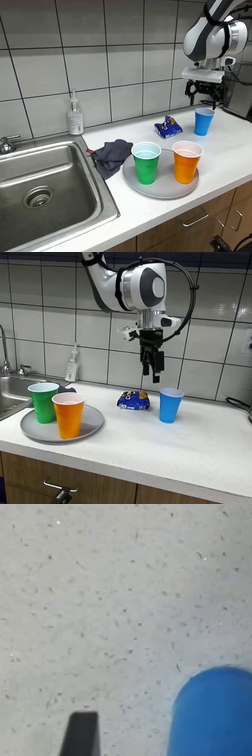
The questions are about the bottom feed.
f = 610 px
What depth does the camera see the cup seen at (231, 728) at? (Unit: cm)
26.9 centimetres

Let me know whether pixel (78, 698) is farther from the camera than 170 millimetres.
Yep

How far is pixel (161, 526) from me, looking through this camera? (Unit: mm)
309 millimetres

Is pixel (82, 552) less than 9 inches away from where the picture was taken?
Nope

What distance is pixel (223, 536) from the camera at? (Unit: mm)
311 millimetres

